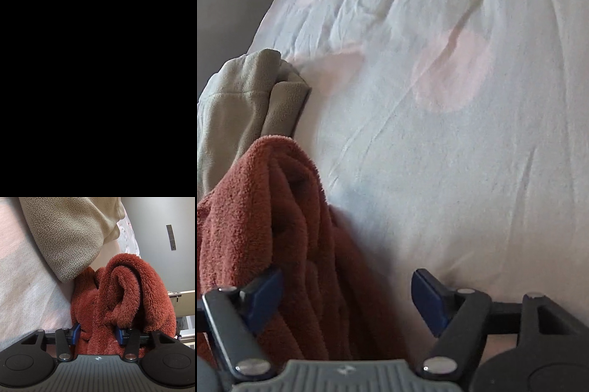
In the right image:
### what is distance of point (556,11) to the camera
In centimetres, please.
17

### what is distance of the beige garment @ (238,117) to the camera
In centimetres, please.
39

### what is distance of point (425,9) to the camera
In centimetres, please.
26

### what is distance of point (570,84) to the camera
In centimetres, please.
16

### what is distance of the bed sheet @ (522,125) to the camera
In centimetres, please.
18

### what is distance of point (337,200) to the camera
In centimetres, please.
29

